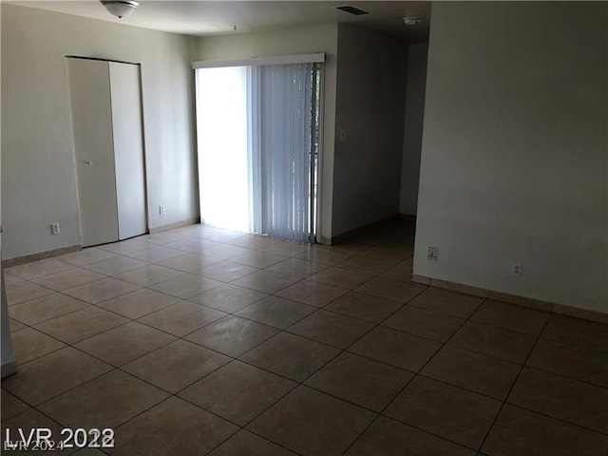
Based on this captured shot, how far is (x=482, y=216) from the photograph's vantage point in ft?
13.0

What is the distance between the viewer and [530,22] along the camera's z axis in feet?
11.6

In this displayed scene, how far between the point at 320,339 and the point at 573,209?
210cm

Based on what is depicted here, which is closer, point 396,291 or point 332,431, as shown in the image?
point 332,431

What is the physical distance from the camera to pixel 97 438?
2.26 metres

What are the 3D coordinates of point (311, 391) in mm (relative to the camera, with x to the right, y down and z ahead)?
(39, 895, 2646)

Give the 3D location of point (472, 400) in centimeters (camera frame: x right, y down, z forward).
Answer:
(90, 92, 259)

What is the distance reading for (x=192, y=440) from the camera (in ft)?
7.39

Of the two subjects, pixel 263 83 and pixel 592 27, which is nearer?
pixel 592 27

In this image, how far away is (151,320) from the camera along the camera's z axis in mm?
3523

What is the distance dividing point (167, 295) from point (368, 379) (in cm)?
195

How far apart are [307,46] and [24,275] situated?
3.64m

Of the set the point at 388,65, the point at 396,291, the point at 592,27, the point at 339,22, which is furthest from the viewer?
the point at 388,65

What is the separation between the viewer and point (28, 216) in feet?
15.4

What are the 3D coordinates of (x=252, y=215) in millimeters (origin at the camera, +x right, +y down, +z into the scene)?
(-649, -161, 6074)

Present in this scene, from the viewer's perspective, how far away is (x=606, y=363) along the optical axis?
9.83ft

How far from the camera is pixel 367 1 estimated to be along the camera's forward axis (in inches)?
160

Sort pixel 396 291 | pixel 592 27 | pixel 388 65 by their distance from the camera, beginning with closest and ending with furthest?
pixel 592 27, pixel 396 291, pixel 388 65

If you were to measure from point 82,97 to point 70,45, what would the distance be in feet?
1.66

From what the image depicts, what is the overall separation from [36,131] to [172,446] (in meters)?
3.68

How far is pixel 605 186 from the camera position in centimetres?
344

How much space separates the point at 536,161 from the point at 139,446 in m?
3.27

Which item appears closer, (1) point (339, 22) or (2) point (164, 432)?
(2) point (164, 432)
